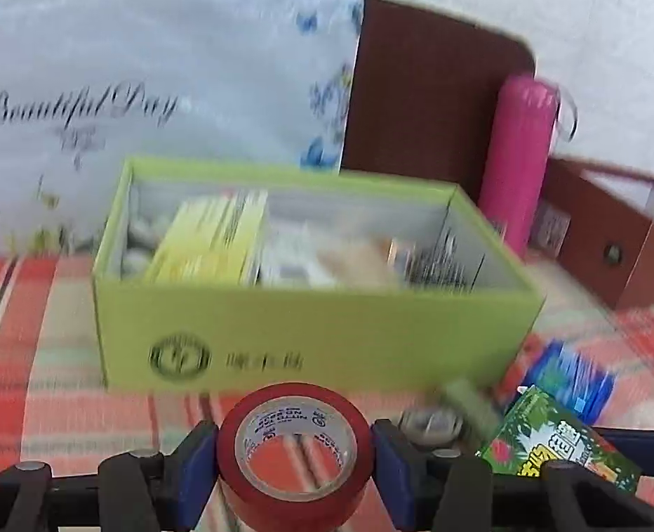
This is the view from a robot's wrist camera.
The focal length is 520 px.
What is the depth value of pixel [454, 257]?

Approximately 43.9 centimeters

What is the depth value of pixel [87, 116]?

Approximately 38.7 centimeters

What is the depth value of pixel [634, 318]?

Approximately 49.6 centimeters

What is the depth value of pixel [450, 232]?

Approximately 45.0 centimeters

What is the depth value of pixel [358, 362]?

Approximately 32.0 centimeters

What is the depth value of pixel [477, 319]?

Approximately 31.8 centimeters

